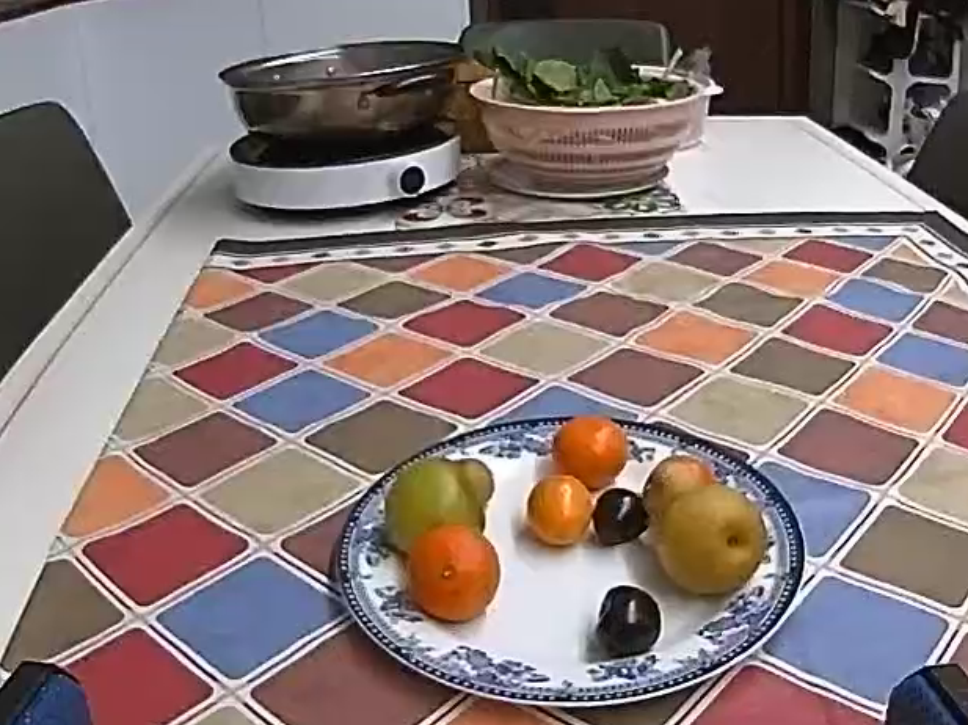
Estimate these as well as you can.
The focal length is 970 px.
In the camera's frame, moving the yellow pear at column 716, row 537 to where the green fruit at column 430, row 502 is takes 12.3 centimetres left, 1.2 centimetres up and 3.3 centimetres forward.
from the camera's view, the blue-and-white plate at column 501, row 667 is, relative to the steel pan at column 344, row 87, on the right.
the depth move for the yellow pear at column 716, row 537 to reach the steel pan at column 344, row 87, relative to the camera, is farther
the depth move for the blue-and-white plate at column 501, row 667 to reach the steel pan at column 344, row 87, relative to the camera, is farther
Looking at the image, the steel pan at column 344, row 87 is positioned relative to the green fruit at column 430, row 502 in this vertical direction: up.
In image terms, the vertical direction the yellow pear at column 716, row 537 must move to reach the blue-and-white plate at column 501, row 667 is down.
